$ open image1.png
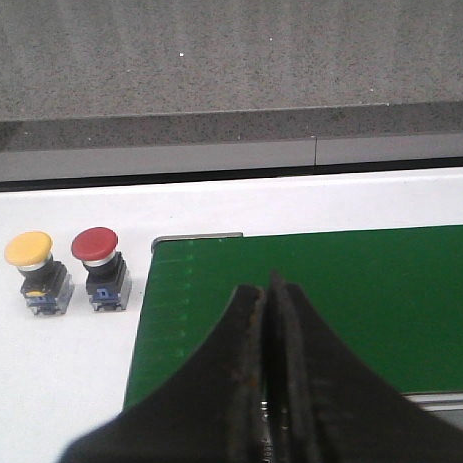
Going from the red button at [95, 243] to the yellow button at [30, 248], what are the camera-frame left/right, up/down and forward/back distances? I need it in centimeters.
Left: 5.3 centimeters / down: 0.4 centimeters / back: 0.3 centimeters
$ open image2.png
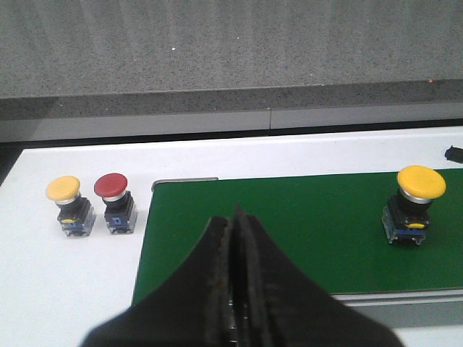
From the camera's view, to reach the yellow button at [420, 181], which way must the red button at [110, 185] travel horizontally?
Right
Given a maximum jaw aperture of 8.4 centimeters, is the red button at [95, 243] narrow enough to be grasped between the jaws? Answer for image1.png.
Yes
